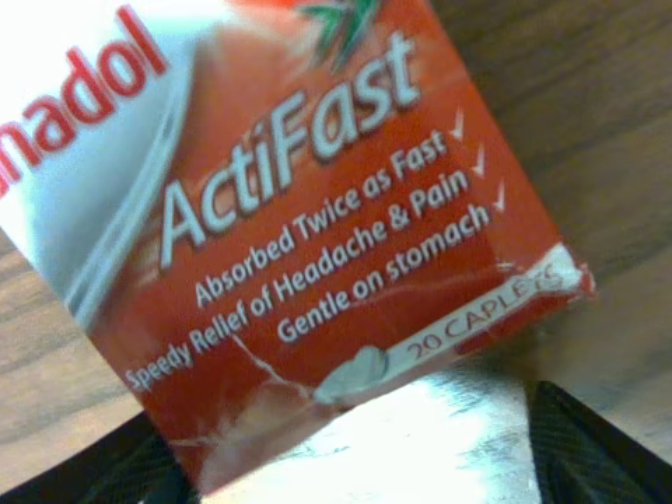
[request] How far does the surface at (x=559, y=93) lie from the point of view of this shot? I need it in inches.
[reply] 3
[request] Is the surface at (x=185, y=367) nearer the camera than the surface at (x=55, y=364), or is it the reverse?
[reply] surface at (x=185, y=367)
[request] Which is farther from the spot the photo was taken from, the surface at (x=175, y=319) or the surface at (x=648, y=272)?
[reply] surface at (x=648, y=272)
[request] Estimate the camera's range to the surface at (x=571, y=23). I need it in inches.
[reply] 3
